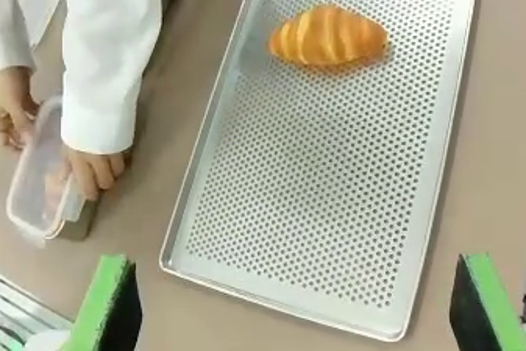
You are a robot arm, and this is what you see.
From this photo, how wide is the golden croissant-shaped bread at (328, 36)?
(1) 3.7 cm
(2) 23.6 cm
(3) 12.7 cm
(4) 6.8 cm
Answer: (4) 6.8 cm
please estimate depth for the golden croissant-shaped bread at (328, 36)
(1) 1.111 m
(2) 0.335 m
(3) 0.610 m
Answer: (3) 0.610 m
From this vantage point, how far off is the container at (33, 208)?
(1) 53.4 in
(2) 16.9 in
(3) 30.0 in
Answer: (3) 30.0 in
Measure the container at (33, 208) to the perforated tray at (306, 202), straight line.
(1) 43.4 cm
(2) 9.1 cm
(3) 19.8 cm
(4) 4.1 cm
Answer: (1) 43.4 cm
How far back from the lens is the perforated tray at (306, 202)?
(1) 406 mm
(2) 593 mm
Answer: (2) 593 mm
